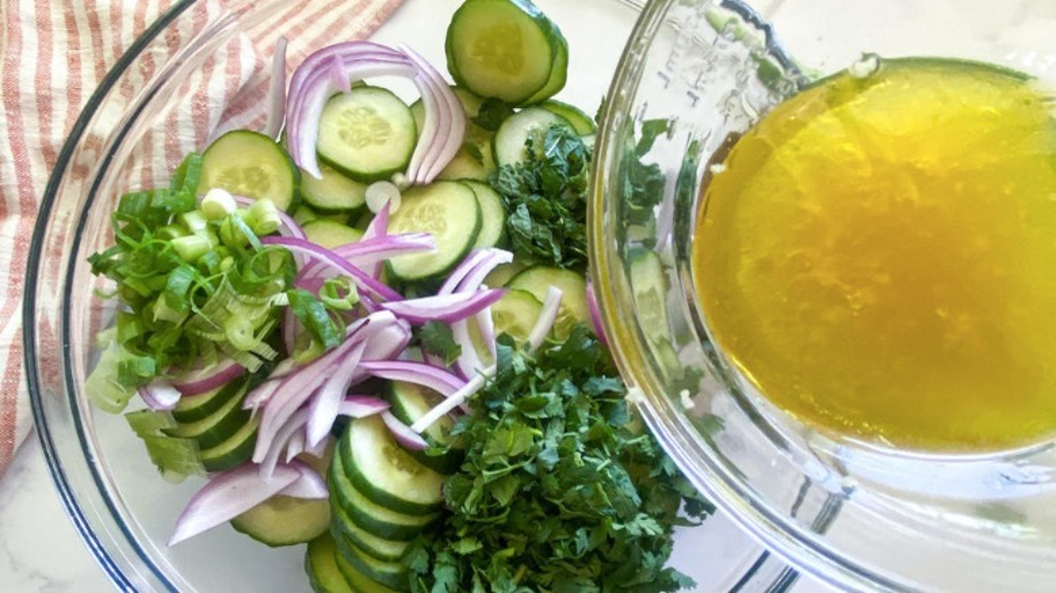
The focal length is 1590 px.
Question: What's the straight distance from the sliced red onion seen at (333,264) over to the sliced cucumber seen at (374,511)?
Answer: 9.0 centimeters.

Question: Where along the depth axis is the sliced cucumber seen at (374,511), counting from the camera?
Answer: 55.1 centimeters.

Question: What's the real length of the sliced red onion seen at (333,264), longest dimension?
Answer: 5.4 centimeters.

